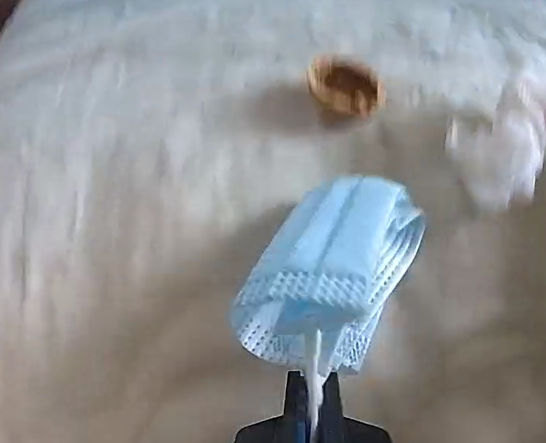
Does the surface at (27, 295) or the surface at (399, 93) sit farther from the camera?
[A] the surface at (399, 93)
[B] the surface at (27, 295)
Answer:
[A] the surface at (399, 93)
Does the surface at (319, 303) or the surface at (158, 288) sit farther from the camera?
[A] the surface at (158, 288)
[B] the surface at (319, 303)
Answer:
[A] the surface at (158, 288)
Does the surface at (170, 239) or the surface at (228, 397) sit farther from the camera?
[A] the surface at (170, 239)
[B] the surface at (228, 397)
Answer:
[A] the surface at (170, 239)
